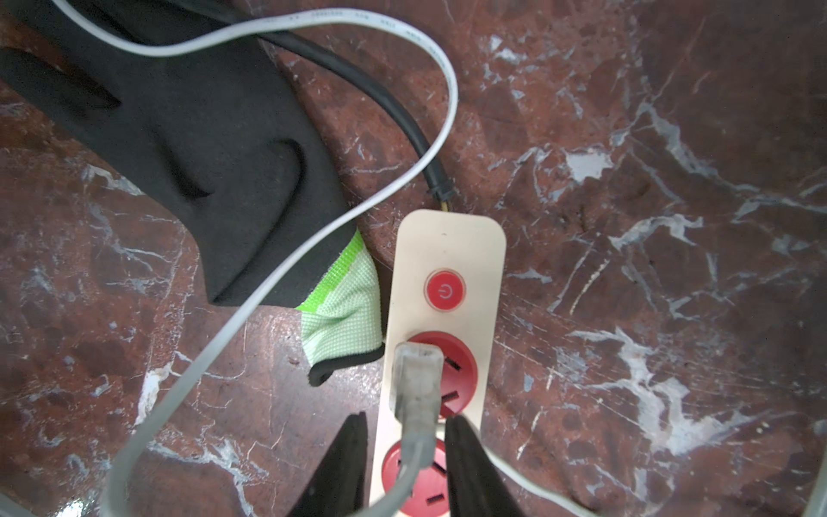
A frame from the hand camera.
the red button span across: 1.6cm
